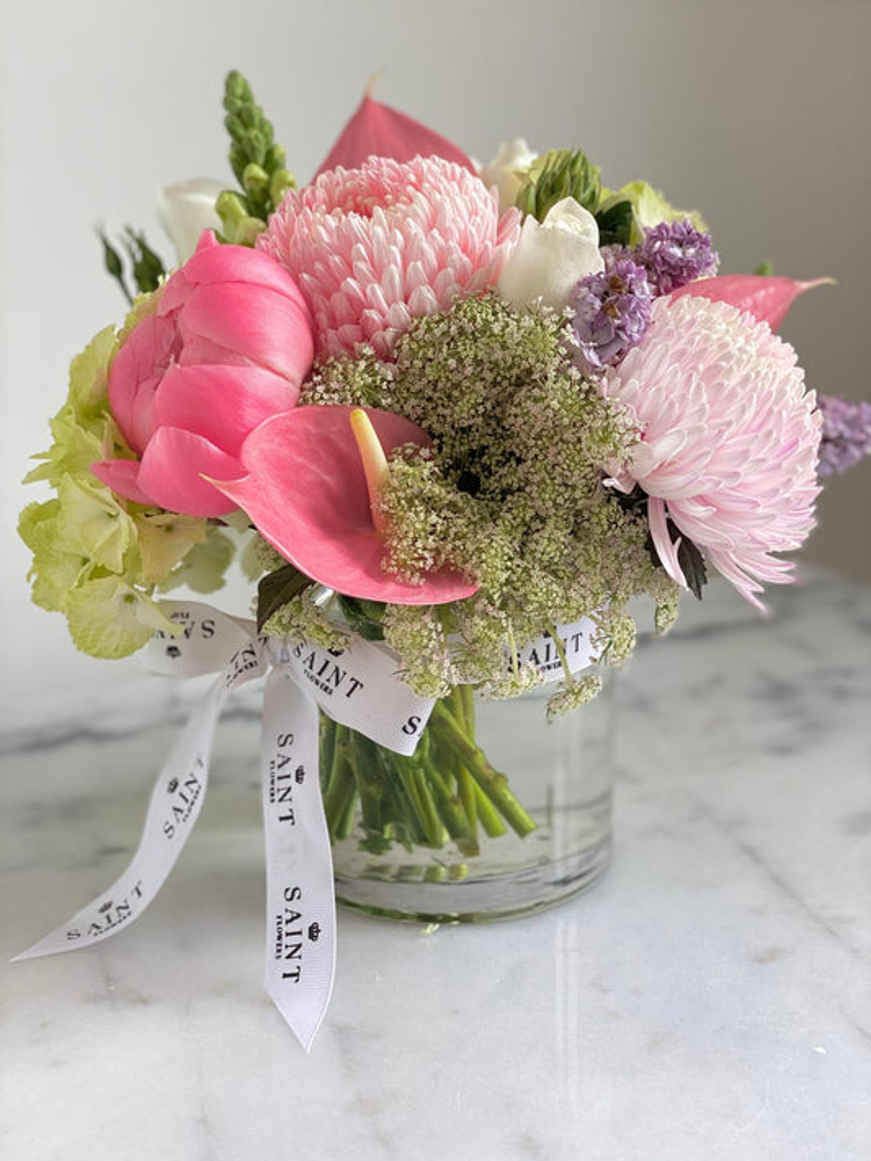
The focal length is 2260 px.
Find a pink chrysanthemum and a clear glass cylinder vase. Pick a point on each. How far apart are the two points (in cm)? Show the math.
Pink chrysanthemum: pixel (719, 438), depth ≈ 88.2 cm
Clear glass cylinder vase: pixel (473, 810), depth ≈ 100.6 cm
Difference in the image plane ≈ 18.4 cm
Depth difference = 100.6 - 88.2 = 12.4 cm
Distance = √(difference in the image plane² + depth difference²) = √(18.4² + 12.4²) = 22.2 cm
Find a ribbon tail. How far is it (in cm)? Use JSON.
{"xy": [298, 859], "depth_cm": 95.9}
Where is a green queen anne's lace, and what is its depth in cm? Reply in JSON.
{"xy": [500, 495], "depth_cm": 92.1}
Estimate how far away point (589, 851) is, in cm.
105.5
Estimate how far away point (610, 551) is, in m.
0.92
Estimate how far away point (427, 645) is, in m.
0.89
